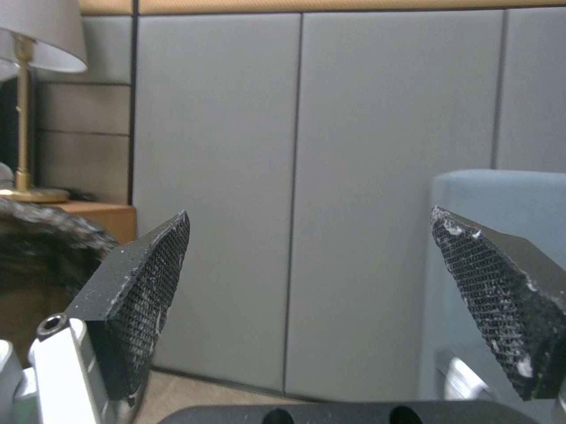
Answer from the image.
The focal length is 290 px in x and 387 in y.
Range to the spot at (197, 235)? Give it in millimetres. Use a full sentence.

Relative to the camera, the spot at (197, 235) sits at a depth of 982mm.

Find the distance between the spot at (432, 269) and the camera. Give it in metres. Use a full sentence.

The spot at (432, 269) is at a depth of 0.731m.

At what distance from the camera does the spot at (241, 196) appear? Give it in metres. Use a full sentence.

From the viewpoint of this photo, the spot at (241, 196) is 0.937m away.

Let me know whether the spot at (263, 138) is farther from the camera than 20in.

yes

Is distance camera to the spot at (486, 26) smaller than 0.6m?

no

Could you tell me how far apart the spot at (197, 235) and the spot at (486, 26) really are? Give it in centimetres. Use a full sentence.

The Euclidean distance from the spot at (197, 235) to the spot at (486, 26) measures 97.0cm.

